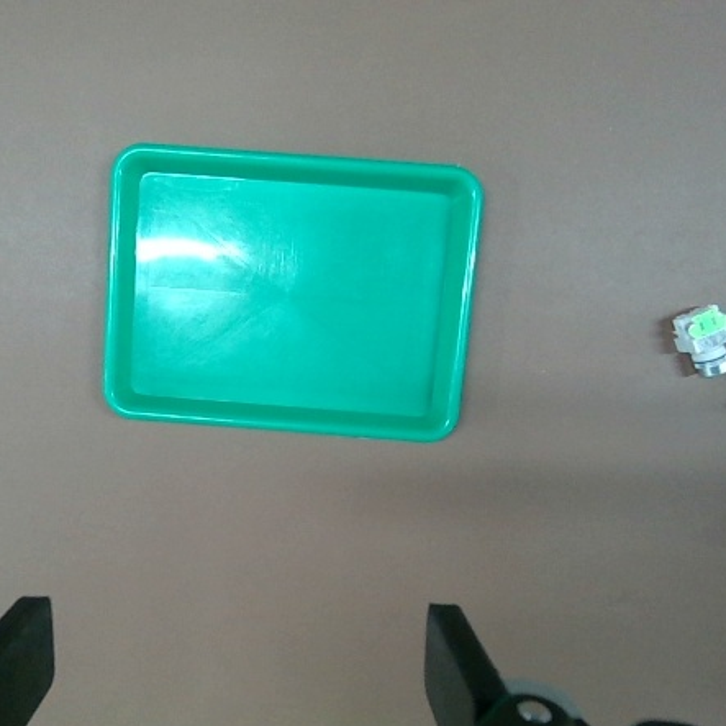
Is the green tray at <123, 297> more than 30 in wide, edge to edge? Write 1 for yes and 0 for no.
0
depth from camera for the green tray at <123, 297>
Report lengths in inches. Number only.
23.6
